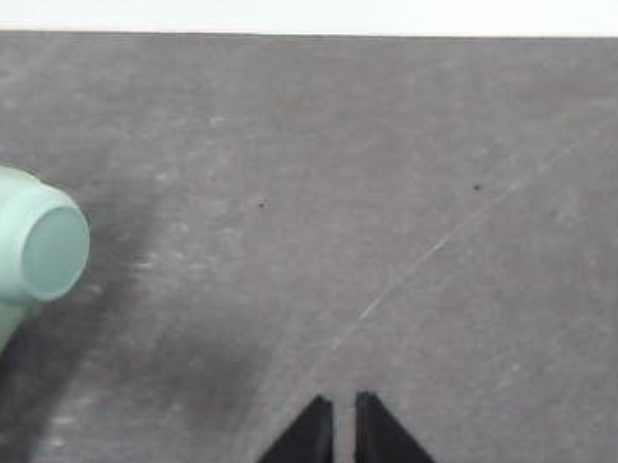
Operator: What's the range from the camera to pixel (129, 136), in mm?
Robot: 515 mm
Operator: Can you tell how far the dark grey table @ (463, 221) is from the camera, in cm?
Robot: 41.7 cm
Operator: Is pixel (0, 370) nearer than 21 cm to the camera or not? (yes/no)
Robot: no
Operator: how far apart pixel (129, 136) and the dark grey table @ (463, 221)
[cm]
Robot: 23.1 cm
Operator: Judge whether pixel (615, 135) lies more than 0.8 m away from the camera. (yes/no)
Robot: no
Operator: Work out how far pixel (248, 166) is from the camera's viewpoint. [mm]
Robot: 478 mm
